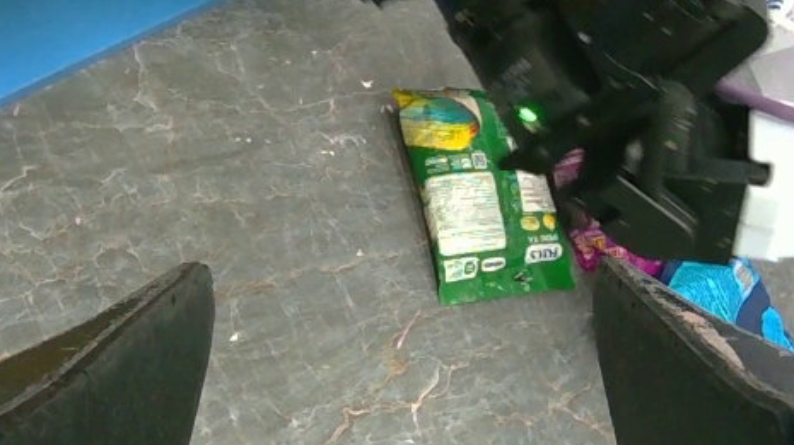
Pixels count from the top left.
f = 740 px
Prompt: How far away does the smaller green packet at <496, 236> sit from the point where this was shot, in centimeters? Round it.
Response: About 54 cm.

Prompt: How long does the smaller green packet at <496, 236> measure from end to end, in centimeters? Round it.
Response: 16 cm, roughly.

